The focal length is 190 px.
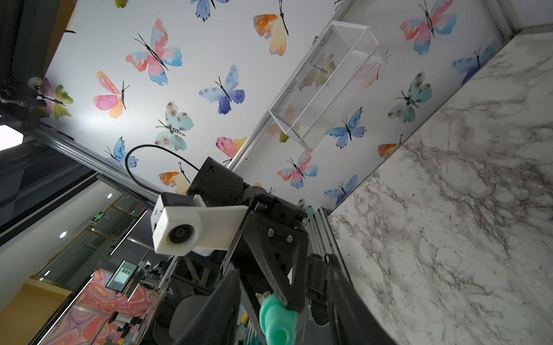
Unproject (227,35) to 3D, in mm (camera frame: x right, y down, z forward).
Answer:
(-140, -354, 538)

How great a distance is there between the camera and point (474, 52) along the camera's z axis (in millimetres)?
567

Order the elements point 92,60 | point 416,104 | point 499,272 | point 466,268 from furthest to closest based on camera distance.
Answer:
point 416,104
point 92,60
point 466,268
point 499,272

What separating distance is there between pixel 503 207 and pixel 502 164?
8.8cm

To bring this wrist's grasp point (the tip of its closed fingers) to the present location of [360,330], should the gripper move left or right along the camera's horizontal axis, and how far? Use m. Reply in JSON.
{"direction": "right", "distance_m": 0.025}

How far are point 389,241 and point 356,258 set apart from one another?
0.342ft

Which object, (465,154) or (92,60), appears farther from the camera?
(92,60)

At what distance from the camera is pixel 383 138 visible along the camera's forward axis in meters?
0.68

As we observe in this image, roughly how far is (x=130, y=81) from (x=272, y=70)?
0.42 meters

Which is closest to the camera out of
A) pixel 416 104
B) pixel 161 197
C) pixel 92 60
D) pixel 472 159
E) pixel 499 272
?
pixel 161 197

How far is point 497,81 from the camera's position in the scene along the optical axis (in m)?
0.47

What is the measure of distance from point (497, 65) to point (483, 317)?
1.827 ft

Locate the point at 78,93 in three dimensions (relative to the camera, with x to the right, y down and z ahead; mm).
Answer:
(-573, -210, 553)

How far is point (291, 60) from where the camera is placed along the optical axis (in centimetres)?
57.2

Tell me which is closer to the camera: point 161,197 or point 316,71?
point 161,197

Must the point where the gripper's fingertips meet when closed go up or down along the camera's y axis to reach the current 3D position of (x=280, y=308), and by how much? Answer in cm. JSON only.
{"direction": "down", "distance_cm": 3.6}

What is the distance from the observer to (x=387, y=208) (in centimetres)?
54.5

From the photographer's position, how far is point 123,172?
63.8 cm

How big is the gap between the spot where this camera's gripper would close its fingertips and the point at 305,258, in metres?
0.09

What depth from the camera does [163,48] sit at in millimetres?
540

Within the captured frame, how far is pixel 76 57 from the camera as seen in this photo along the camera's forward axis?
524mm

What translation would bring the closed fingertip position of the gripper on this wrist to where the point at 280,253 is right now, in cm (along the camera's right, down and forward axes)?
(0.1, 1.9, 8.0)

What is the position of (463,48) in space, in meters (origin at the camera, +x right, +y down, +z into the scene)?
(0.541, -0.336, 0.563)

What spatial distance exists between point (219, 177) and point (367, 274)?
1.512 feet

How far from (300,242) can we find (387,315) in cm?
37.9

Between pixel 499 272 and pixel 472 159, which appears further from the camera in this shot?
pixel 472 159

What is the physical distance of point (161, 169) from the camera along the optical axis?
2.175ft
